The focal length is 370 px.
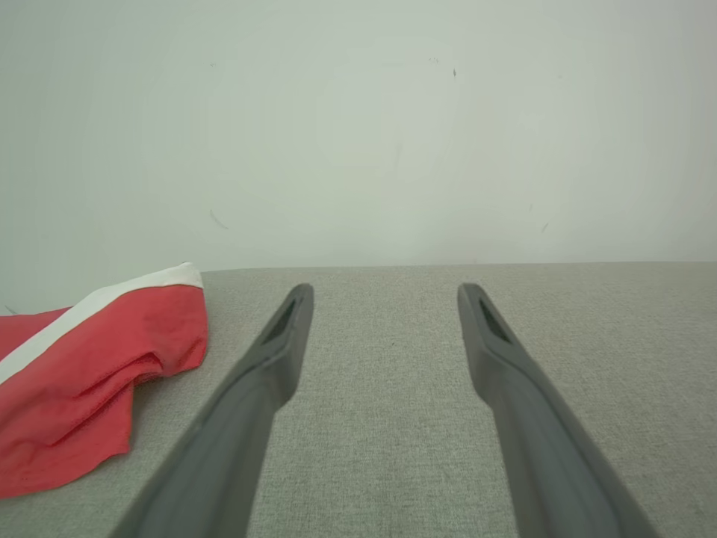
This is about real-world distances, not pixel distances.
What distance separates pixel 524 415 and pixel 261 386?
52mm

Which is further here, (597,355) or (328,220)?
(328,220)

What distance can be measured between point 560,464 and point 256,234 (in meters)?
0.619

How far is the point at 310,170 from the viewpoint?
58.9 cm

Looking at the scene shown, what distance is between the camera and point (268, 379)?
79 millimetres

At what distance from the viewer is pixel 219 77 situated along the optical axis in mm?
540

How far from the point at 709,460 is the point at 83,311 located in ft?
1.428

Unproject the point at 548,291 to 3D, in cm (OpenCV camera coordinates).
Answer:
(20.9, 2.4, 39.0)

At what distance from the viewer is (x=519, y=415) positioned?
6.9 cm

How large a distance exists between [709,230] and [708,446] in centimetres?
58.4

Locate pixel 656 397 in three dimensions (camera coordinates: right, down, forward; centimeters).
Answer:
(21.4, 9.3, 24.7)

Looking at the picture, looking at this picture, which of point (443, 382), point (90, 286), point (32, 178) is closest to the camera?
point (443, 382)

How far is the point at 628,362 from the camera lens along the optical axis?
0.278 metres

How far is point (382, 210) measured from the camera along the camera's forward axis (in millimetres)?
609

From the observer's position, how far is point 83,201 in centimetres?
62.5

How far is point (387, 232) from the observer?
624 millimetres

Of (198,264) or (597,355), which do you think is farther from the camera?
(198,264)

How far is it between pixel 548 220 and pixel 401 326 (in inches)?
16.27

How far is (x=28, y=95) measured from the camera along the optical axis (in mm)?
560

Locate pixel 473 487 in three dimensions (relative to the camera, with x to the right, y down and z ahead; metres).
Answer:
(0.065, 0.124, 0.205)

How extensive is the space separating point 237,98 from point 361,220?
0.267 m

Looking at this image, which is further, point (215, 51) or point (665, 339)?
point (215, 51)

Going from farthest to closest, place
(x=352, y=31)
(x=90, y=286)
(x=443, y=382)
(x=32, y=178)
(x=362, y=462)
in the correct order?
(x=90, y=286), (x=32, y=178), (x=352, y=31), (x=443, y=382), (x=362, y=462)
